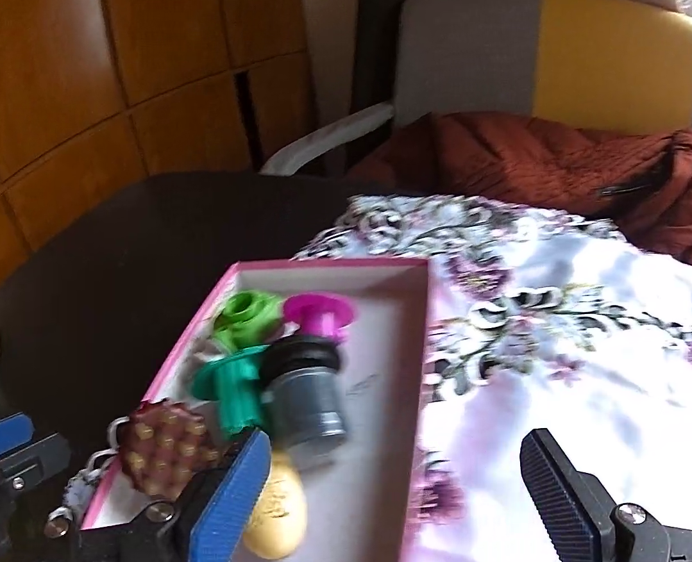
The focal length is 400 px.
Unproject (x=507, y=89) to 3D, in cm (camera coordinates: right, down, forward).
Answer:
(36.1, -46.3, 79.4)

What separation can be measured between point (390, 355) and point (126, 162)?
0.957 meters

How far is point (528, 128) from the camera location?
709 millimetres

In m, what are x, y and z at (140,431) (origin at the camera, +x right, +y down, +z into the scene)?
(-0.119, 0.080, 0.190)

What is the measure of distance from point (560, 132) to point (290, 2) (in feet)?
3.565

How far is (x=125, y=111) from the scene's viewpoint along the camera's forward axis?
0.848 meters

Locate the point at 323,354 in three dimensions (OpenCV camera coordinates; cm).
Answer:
(-1.3, 4.2, 22.6)

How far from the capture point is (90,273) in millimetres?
494

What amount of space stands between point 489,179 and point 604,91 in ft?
1.392

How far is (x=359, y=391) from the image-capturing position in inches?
10.05

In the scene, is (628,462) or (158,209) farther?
(158,209)

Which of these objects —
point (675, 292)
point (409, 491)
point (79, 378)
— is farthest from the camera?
point (79, 378)

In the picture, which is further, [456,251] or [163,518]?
[456,251]

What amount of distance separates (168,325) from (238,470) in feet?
1.009

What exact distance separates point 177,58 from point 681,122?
1.263 m

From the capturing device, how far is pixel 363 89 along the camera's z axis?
1.100 metres

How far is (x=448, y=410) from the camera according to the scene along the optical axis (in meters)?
0.243

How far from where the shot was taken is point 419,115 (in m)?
0.959

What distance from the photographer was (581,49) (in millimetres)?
652

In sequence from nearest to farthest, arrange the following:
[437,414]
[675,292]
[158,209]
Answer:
1. [437,414]
2. [675,292]
3. [158,209]

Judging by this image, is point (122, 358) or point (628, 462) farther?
point (122, 358)

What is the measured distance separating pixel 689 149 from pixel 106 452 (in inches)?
34.95

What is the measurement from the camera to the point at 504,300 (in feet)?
1.044
